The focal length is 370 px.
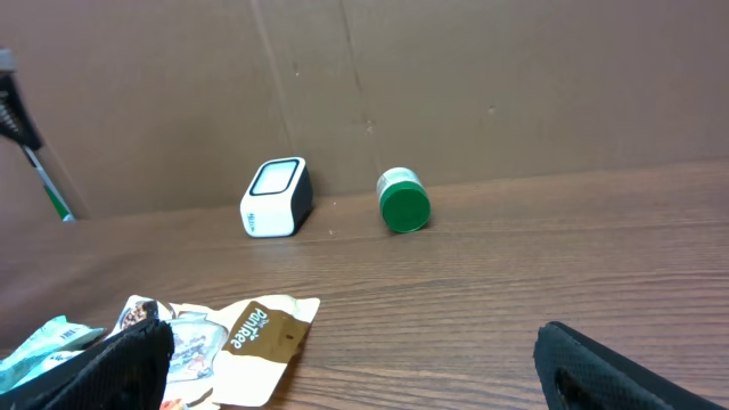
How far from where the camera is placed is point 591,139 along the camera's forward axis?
0.536 metres

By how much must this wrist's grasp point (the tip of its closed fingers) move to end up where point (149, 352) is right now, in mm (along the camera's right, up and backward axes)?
(-47, 2, 13)

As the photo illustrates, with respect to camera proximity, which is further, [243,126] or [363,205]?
[243,126]

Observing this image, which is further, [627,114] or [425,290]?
[627,114]

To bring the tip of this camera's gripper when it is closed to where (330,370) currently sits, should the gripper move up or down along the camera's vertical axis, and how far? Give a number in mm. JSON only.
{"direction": "down", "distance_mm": 112}

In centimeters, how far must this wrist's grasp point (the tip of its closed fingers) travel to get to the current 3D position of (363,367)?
24.7

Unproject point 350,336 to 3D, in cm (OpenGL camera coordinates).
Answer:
(-1.1, -12.8, -35.5)

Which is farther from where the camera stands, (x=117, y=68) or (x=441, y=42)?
(x=117, y=68)

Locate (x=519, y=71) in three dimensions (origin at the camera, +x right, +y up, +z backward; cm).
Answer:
(22.4, 18.7, -51.9)

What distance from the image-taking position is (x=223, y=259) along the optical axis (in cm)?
55.1

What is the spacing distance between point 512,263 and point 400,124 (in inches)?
11.63

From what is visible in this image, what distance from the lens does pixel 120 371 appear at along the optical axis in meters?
0.072

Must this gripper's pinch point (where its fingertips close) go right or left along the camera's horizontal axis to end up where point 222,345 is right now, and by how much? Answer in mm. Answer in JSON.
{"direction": "left", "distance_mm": 127}

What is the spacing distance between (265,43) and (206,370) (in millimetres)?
491

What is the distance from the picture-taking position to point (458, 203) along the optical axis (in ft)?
1.817

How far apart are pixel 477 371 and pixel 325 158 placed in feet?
1.509

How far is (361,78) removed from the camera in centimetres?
58.2

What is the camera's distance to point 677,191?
45.4cm

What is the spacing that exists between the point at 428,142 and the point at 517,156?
0.456 ft

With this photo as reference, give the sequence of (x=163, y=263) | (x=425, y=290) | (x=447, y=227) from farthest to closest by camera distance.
(x=163, y=263), (x=447, y=227), (x=425, y=290)

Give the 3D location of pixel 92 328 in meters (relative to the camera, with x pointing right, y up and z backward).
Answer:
(-0.337, -0.157, -0.459)

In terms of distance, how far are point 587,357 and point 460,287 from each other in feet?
1.046

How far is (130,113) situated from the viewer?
74.5 cm

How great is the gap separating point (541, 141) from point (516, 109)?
0.207 feet

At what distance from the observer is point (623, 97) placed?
50.0 centimetres

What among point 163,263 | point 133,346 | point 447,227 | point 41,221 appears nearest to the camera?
point 133,346

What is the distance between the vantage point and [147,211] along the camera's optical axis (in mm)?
868
